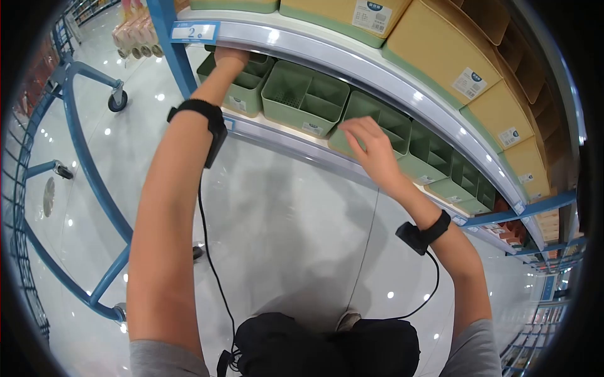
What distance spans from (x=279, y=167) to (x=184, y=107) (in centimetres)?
39.6

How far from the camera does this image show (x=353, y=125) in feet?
0.93

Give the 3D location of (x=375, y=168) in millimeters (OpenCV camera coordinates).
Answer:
(115, -31, 266)

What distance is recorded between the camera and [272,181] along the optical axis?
557 mm

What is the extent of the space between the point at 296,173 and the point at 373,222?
0.29 m

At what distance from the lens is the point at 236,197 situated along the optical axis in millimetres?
527

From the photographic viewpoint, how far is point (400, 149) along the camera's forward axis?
1.262 ft

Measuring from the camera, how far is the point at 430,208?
0.805 feet

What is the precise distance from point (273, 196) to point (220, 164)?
185mm

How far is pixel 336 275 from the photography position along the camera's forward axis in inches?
20.40

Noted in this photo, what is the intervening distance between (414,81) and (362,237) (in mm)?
467

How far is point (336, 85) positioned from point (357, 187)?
13.18 inches

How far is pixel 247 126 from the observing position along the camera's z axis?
45.6 cm

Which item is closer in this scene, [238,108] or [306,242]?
[238,108]

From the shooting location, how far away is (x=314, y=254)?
1.719ft

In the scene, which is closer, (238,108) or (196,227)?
(238,108)

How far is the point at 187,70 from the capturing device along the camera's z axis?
11.24 inches

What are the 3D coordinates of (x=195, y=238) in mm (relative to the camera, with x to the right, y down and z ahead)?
(-276, 135, 466)

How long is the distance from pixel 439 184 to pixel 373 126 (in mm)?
341

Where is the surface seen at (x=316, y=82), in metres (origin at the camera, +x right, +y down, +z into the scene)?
(0.042, -0.240, 0.384)
